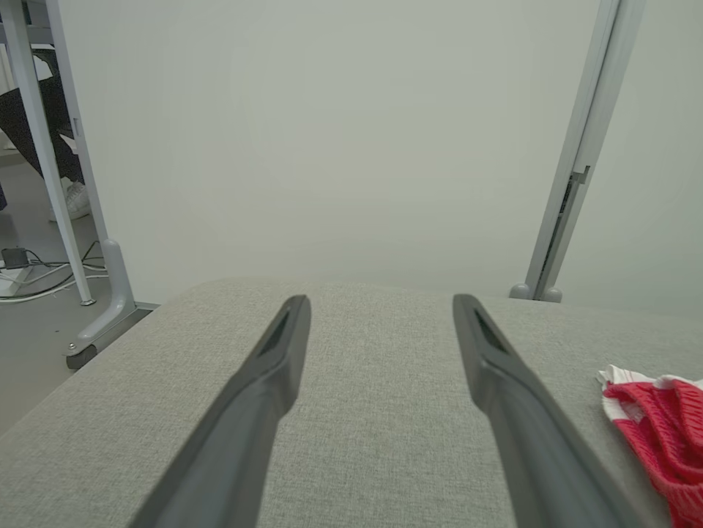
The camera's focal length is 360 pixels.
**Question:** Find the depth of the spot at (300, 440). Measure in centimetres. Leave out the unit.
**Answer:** 23.8

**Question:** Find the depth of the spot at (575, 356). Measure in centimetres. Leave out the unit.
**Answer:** 31.5

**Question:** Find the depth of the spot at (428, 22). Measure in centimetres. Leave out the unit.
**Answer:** 61.5

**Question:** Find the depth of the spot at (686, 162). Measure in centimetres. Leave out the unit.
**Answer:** 60.8

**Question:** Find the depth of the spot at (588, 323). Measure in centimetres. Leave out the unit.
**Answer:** 37.9

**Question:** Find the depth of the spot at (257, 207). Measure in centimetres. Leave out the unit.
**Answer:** 80.4

